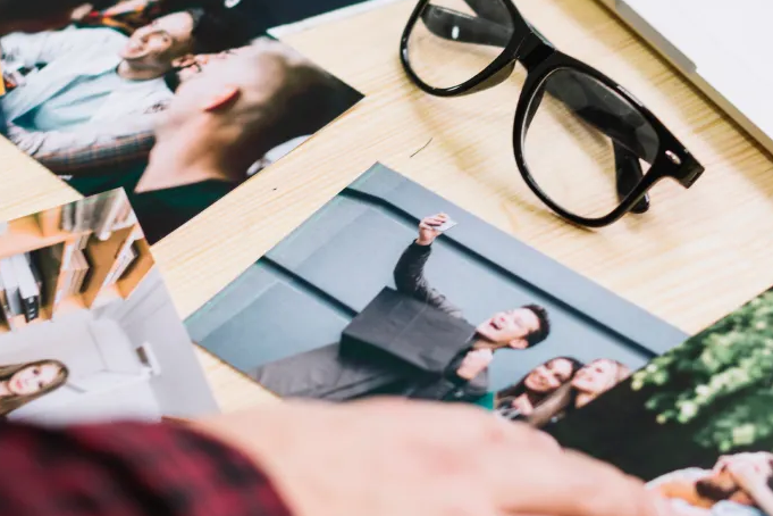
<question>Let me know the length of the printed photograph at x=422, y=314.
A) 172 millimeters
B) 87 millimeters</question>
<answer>A</answer>
